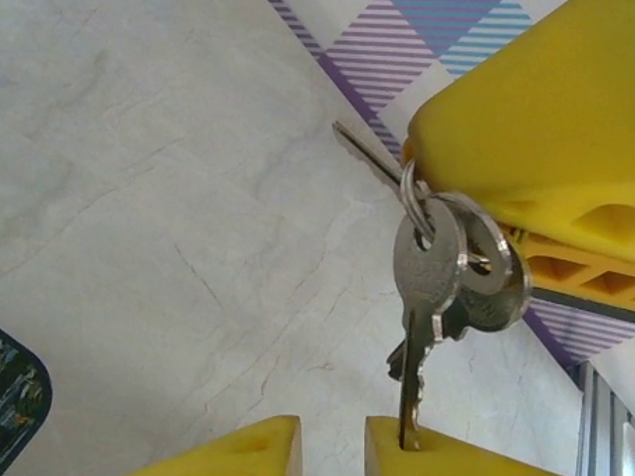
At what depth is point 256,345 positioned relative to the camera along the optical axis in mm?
297

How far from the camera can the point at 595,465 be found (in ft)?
1.557

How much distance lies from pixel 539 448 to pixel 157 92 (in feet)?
1.287

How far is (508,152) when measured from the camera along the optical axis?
7.5cm

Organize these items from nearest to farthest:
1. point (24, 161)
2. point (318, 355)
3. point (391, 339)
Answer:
point (24, 161), point (318, 355), point (391, 339)

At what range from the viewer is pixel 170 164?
32.7 centimetres

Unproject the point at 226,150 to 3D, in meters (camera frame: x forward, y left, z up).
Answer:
(0.369, 0.061, 0.059)

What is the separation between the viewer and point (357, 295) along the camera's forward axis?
0.381 m

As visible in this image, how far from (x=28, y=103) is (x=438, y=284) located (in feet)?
0.896

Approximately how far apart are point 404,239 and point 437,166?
0.012m

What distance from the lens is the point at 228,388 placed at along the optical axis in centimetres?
27.0

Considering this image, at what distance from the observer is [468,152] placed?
3.09 inches

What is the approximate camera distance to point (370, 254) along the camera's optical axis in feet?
1.369

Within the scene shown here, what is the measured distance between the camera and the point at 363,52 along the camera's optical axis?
0.575 meters

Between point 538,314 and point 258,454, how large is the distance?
0.580m

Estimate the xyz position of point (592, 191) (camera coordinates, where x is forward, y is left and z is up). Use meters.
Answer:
(0.070, -0.036, 0.006)

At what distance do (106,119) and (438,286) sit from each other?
11.09 inches

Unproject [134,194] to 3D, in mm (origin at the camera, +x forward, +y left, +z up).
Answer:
(296, 98, 23)

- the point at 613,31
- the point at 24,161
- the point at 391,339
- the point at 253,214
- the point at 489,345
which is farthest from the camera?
the point at 489,345

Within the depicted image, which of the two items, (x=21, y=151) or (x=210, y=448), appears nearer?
(x=210, y=448)

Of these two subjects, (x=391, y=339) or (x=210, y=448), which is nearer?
(x=210, y=448)

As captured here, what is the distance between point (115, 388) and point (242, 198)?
15.4 cm

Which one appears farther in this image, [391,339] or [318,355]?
[391,339]
